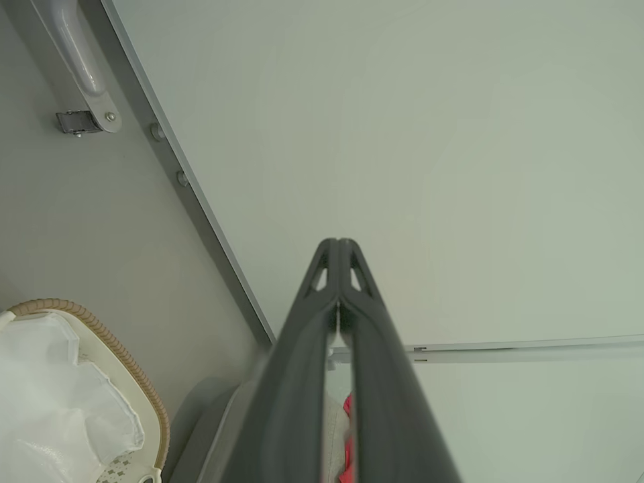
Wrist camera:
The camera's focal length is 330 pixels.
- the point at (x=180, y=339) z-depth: 70.0 cm
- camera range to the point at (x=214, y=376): 79.1 cm
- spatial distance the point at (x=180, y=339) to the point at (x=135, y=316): 12.8 cm
